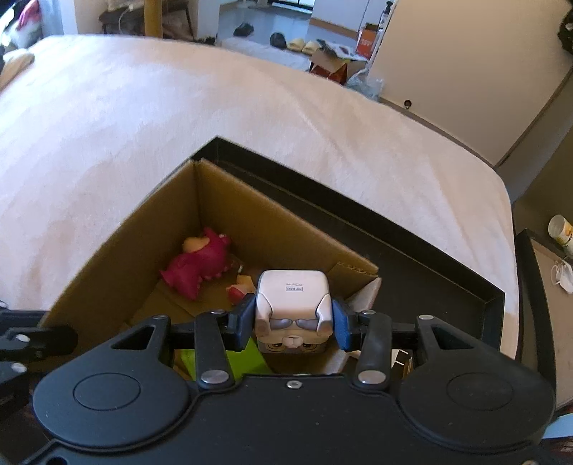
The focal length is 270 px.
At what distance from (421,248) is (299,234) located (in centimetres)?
17.0

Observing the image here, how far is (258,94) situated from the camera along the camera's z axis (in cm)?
39.9

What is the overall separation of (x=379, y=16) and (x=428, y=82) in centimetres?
126.9

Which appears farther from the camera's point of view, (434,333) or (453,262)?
(453,262)

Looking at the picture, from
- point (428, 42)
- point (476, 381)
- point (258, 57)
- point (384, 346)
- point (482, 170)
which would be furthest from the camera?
point (258, 57)

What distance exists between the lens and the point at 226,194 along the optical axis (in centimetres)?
18.4

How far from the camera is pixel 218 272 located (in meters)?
0.209

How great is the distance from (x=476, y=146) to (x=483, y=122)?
0.546 ft

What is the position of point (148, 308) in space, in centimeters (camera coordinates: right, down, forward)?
(-12.6, 6.2, 19.7)

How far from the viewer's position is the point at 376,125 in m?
0.414

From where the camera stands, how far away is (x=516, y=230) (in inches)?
17.66

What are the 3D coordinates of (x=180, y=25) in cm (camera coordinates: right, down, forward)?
(-70.9, -129.4, 114.3)

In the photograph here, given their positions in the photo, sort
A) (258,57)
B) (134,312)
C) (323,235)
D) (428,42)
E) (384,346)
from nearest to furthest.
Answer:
(384,346) < (323,235) < (134,312) < (428,42) < (258,57)

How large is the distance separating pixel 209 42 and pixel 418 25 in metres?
1.278

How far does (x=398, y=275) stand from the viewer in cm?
27.3

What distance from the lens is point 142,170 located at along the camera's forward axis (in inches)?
10.92

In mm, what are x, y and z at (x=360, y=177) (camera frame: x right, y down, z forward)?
(87, -77, 341)

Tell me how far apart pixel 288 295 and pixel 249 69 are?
478 mm

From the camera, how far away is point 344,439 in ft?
0.125

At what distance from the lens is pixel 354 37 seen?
1.906m

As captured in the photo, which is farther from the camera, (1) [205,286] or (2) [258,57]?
(2) [258,57]

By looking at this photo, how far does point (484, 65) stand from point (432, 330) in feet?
4.721

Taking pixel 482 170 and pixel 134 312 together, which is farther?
pixel 482 170
